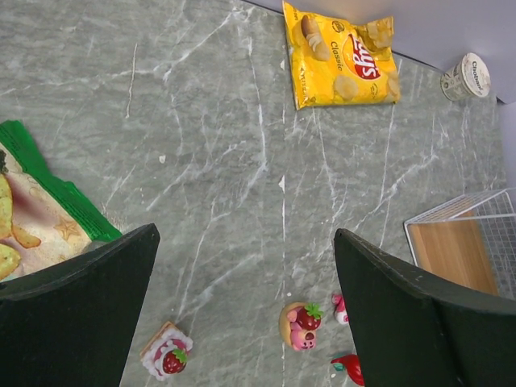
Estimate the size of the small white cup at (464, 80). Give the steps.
Actual span ≈ 7.9 cm
Opposite edges: (462, 58), (467, 97)
Apparent span = √((467 - 462)² + (97 - 58)²) = 39 px
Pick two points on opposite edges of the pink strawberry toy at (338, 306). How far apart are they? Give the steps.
Actual span ≈ 4.4 cm
Opposite edges: (335, 294), (343, 324)
Apparent span = √((343 - 335)² + (324 - 294)²) = 31 px
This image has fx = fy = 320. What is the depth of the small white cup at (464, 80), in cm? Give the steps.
Depth = focal length · actual span / apparent span = 320 · 7.9 / 39 = 64.8 cm
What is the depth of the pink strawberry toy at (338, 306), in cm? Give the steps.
Depth = focal length · actual span / apparent span = 320 · 4.4 / 31 = 45.4 cm
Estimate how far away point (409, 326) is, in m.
0.075
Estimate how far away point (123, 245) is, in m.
0.114
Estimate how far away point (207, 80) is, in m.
0.451
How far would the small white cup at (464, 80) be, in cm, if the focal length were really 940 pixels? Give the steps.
Depth = focal length · actual span / apparent span = 940 · 7.9 / 39 = 190.4 cm
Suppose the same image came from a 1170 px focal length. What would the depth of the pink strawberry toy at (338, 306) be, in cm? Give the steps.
Depth = focal length · actual span / apparent span = 1170 · 4.4 / 31 = 166.1 cm
